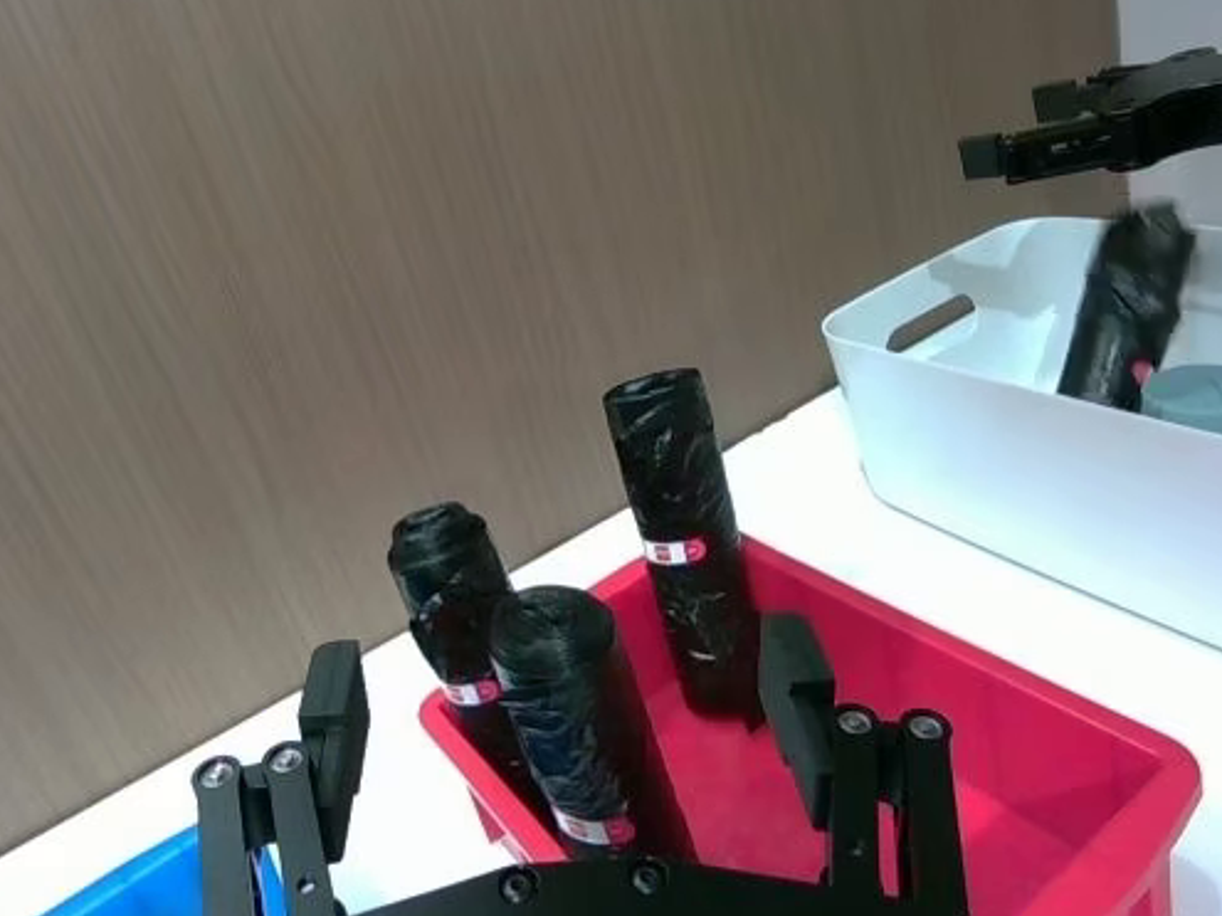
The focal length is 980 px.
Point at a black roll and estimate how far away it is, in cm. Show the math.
Pixel: (571, 692)
Opposite edges: (524, 752), (646, 710)
Apparent size = √((646 − 524)² + (752 − 710)²) = 129 px
Physical size ≈ 4.1 cm
Distance from the camera = focal length × physical size / apparent size = 980 × 4.1 / 129 = 31.1 cm
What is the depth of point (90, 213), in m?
0.488
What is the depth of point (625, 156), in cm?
62.0
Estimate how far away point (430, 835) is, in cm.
45.7
